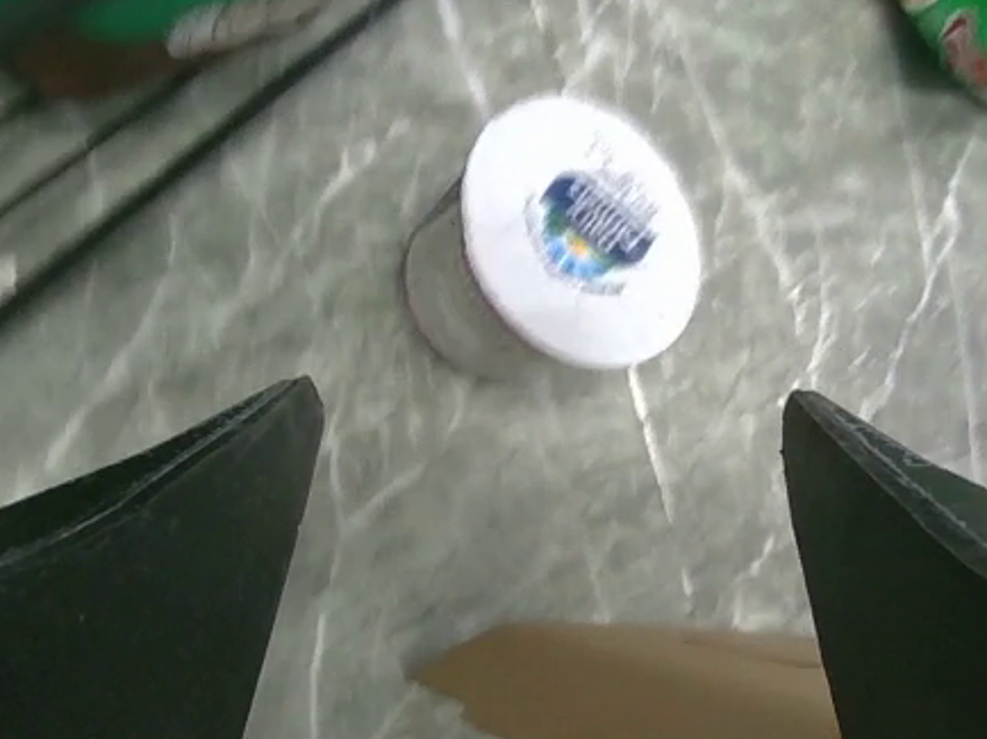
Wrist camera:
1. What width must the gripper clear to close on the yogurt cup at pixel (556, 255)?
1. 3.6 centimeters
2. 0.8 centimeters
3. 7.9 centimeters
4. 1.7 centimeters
3
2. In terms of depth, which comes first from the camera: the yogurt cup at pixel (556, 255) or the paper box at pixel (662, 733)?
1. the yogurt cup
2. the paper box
2
